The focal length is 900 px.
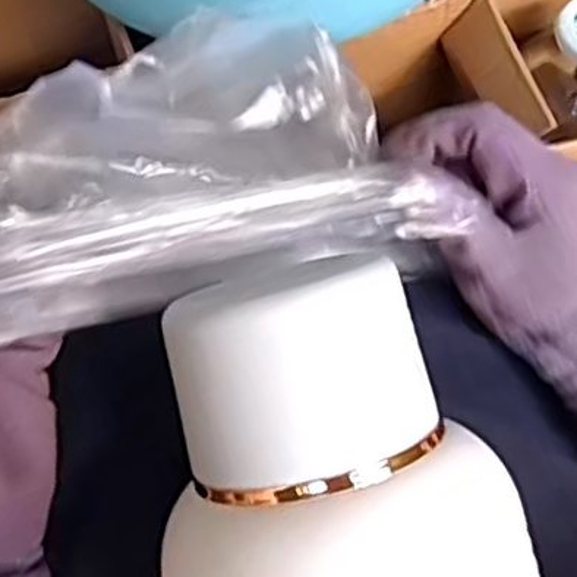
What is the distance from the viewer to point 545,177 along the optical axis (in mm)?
358

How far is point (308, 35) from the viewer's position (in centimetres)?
34.9

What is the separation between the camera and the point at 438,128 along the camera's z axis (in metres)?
0.372

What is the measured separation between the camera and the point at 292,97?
1.114 feet

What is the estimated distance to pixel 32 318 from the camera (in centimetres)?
34.3

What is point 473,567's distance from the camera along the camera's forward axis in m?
0.314

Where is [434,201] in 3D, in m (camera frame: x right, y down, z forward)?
(0.057, -0.035, 0.357)

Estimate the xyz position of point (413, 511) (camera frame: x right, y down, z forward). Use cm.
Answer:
(4.0, 7.1, 31.2)

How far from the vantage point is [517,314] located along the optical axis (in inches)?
14.55

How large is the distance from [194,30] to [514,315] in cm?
17.5

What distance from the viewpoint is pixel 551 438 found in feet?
1.290

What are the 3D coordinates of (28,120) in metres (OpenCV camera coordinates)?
(-0.096, -0.062, 0.324)

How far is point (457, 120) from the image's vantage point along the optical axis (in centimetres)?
36.6
